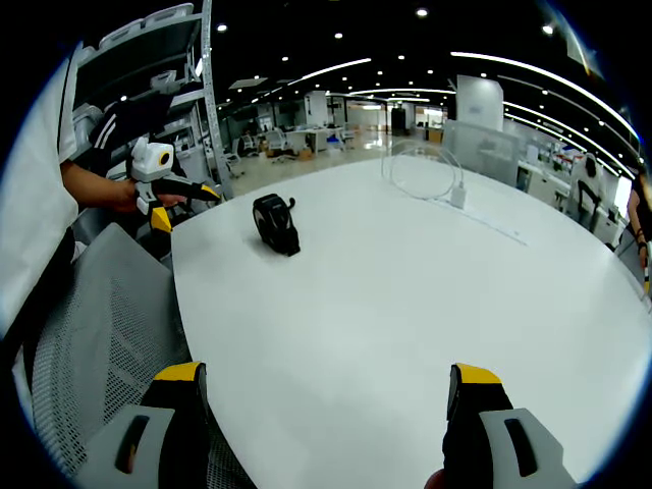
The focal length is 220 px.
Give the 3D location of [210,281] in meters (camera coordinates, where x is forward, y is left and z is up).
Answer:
(0.300, 0.184, -0.035)

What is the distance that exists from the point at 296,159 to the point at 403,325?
15.099ft

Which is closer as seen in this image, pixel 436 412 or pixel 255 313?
pixel 436 412

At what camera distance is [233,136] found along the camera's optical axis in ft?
14.435

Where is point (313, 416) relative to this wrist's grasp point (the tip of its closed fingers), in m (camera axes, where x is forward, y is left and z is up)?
(0.024, 0.017, -0.073)

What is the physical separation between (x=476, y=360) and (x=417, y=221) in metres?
0.293

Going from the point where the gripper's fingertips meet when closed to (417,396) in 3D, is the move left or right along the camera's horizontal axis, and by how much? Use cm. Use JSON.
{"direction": "right", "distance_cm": 7.5}

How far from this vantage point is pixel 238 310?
25.3 cm

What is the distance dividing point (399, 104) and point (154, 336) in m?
6.428

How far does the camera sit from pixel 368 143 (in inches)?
181.04

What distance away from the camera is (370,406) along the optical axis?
15.3cm

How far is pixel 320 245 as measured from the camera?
353mm

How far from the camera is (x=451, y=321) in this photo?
214 millimetres

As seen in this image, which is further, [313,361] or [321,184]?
[321,184]

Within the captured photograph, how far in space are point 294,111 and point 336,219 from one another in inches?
233.34

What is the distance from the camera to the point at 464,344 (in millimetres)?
187

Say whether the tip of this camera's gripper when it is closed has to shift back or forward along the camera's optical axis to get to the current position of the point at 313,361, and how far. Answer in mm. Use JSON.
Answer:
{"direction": "forward", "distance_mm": 70}

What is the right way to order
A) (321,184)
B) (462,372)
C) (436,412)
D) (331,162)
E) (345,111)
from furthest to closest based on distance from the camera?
(345,111) > (331,162) > (321,184) > (436,412) > (462,372)

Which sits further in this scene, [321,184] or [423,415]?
[321,184]

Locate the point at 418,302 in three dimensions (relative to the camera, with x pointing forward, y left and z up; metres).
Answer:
(0.244, -0.109, -0.052)

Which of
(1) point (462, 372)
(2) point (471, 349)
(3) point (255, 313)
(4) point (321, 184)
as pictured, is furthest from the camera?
(4) point (321, 184)

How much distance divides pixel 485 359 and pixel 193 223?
2.137ft

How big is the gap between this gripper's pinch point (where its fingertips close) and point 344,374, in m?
0.073

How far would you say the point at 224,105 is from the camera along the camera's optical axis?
3985 mm

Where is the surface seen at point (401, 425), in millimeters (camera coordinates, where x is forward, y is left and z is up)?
(135, -62, -140)

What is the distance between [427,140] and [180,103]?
230.51 inches

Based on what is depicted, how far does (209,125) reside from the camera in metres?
0.753
